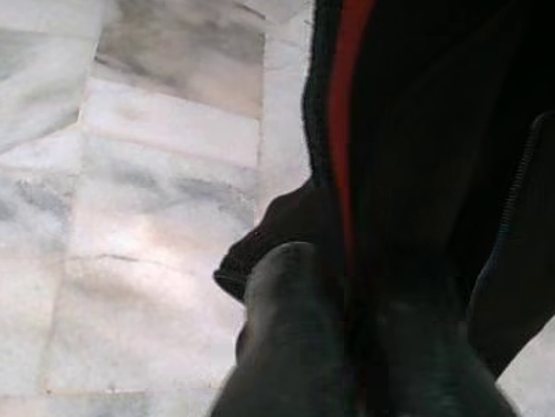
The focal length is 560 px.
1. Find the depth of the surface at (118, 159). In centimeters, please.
91.2 cm
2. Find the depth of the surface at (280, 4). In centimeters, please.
119.5 cm
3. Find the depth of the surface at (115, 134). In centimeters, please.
93.7 cm
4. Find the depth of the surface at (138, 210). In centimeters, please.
86.5 cm
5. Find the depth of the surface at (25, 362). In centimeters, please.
71.0 cm
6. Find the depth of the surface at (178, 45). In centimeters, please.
107.6 cm
